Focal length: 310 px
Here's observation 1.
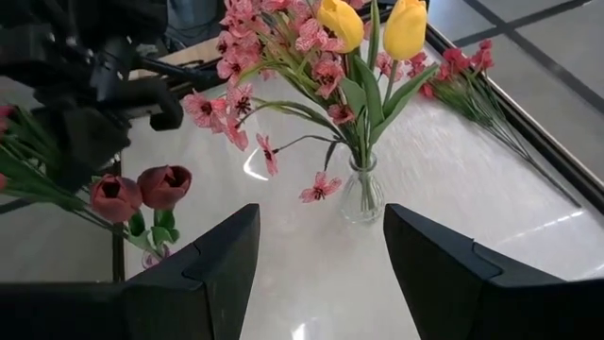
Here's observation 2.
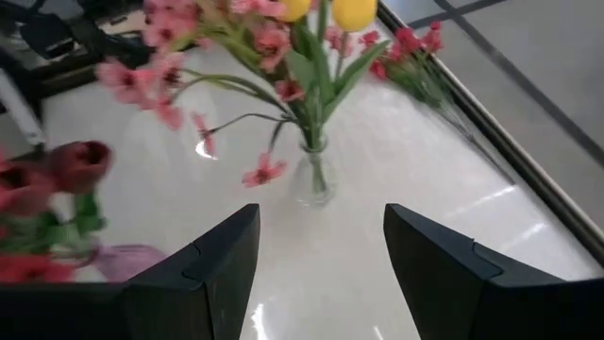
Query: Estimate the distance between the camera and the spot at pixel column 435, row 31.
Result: about 573mm
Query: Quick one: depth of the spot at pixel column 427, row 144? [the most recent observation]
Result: about 535mm
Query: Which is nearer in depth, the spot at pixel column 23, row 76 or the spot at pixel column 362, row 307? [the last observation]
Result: the spot at pixel column 362, row 307
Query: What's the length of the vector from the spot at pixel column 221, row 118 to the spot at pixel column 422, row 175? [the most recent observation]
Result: about 374mm
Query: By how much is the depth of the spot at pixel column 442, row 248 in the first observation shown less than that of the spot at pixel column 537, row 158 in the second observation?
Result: 1401mm
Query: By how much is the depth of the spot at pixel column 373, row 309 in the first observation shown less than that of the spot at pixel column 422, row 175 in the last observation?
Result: 75mm
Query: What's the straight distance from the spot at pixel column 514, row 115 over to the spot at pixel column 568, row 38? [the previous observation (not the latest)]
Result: about 1834mm
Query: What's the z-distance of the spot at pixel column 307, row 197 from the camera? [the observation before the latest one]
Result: about 257mm
